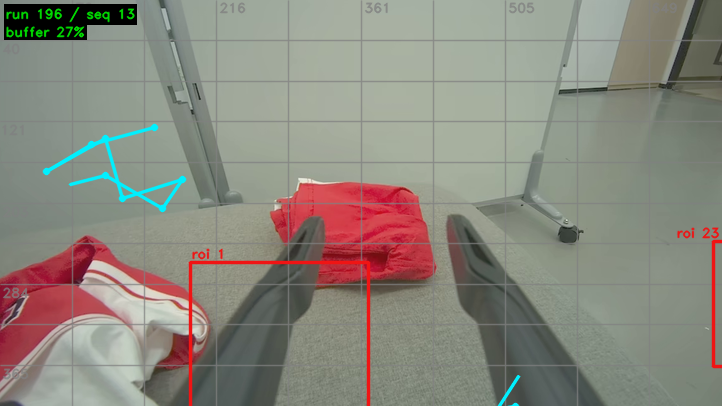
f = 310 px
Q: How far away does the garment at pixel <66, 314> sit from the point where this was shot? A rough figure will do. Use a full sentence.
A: From the viewpoint of this photo, the garment at pixel <66, 314> is 202 millimetres away.
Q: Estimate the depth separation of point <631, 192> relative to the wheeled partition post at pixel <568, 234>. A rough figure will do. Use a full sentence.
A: The depth of point <631, 192> minus the depth of the wheeled partition post at pixel <568, 234> comes out to 233 millimetres.
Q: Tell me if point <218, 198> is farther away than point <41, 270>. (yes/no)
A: yes
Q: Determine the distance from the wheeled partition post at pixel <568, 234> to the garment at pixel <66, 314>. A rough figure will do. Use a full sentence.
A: The distance of the wheeled partition post at pixel <568, 234> from the garment at pixel <66, 314> is about 1202 millimetres.
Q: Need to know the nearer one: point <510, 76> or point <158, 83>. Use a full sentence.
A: Of point <510, 76> and point <158, 83>, the lower depth value goes to point <158, 83>.
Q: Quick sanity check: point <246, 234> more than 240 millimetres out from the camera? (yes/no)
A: yes
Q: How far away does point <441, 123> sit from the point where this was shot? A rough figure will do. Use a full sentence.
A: Point <441, 123> has a depth from the camera of 825 millimetres.
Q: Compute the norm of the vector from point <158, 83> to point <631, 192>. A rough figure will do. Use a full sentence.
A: As the crow flies, point <158, 83> to point <631, 192> is 1685 millimetres.
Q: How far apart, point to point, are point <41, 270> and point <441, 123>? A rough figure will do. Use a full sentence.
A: Taking depth into account, point <41, 270> and point <441, 123> are 796 millimetres apart.
